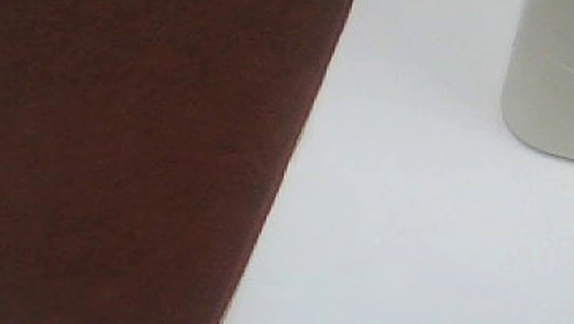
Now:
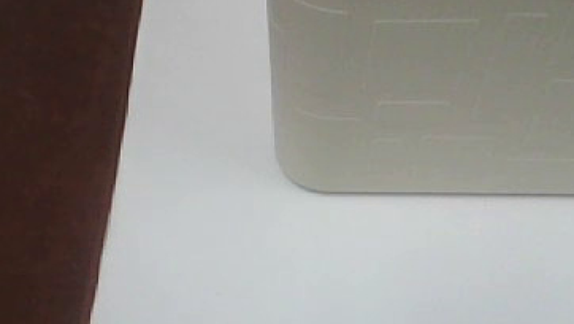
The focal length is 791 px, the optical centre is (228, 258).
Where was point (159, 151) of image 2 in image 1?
[372, 66]
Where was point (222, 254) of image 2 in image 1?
[414, 193]
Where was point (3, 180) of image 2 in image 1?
[208, 61]
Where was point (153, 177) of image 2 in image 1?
[359, 92]
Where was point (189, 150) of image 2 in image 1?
[405, 72]
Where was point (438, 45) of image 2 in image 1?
out of view
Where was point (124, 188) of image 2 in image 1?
[327, 97]
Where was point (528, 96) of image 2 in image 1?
out of view
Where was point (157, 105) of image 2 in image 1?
[382, 15]
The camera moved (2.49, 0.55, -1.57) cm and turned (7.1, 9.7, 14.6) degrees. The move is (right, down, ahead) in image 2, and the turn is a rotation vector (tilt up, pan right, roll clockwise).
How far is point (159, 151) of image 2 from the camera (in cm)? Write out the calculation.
Same point in image 1: (372, 66)
Lens distortion: small
Without the rotation = (372, 66) rotated by (-7.1, -9.7, -14.6) degrees = (197, 156)
Shift in x = 197 − 159 = 38 px
Pixels from centre = 197 − 228 = -31 px
Depth = (focal length × move right − pixels from centre × move ahead) ÷ shift = (791 × 2.49 − (-31) × (-1.57)) ÷ 38 = (1969.59 − 48.67) ÷ 38 = 1920.92 ÷ 38 = 50.6 cm
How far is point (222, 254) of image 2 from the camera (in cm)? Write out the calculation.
Same point in image 1: (414, 193)
Lens distortion: small
Without the rotation = (414, 193) rotated by (-7.1, -9.7, -14.6) degrees = (268, 264)
Shift in x = 268 − 222 = 46 px
Pixels from centre = 268 − 228 = 40 px
Depth = (focal length × move right − pixels from centre × move ahead) ÷ shift = (791 × 2.49 − 40 × (-1.57)) ÷ 46 = (1969.59 − (-62.8)) ÷ 46 = 2032.39 ÷ 46 = 44.2 cm
